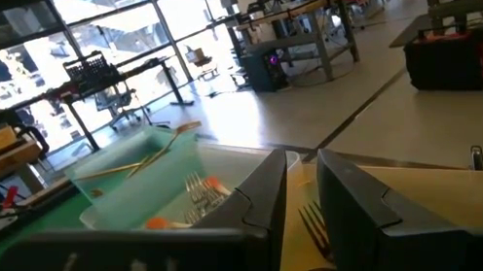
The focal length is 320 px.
How much more must the gripper move forward for its fingers to be level with the fork @ (315, 224)? Measure in inches.
6 inches
What lateral offset separates the fork @ (315, 224) from the gripper's fingertips? Measure in inches.
Right by 1 inch
Which way, up or down in its own camera frame, should the end effector shift to point directly at the fork @ (315, 224)?
Down
